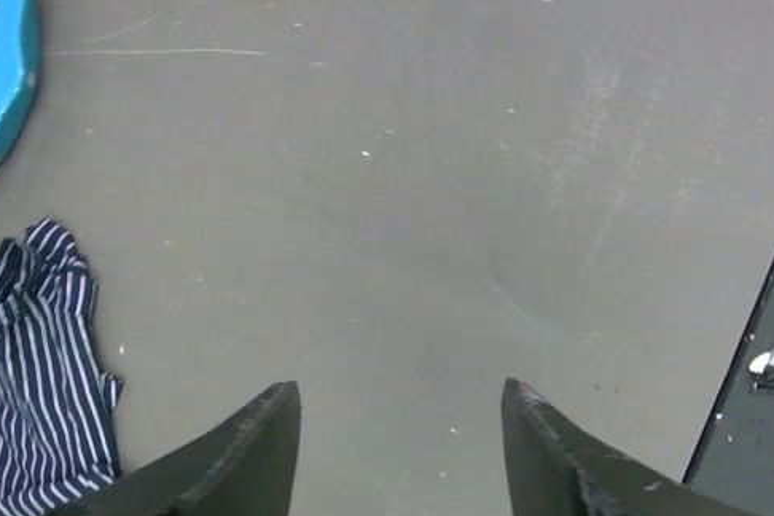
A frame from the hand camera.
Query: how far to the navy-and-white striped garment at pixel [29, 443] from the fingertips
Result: approx. 10.9 in
